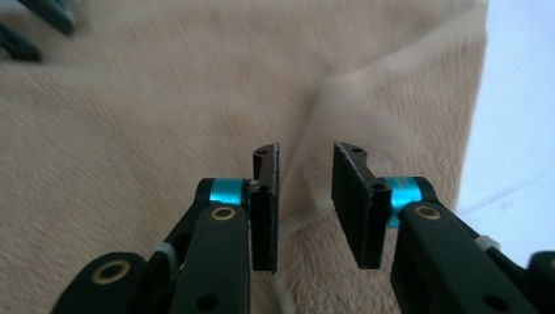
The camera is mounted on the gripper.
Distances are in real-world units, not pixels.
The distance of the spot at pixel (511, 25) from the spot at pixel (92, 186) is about 0.285 metres.
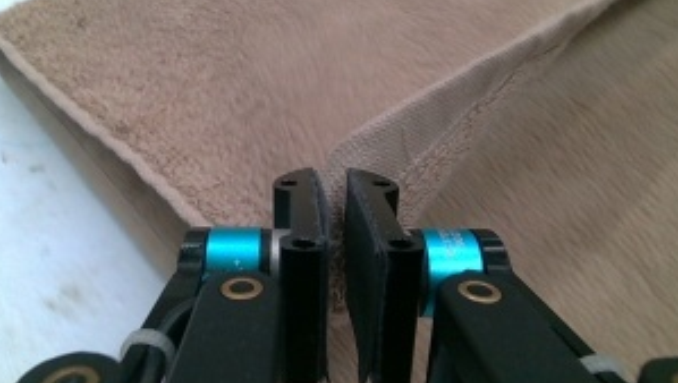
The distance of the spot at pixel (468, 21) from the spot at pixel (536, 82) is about 0.043 metres.
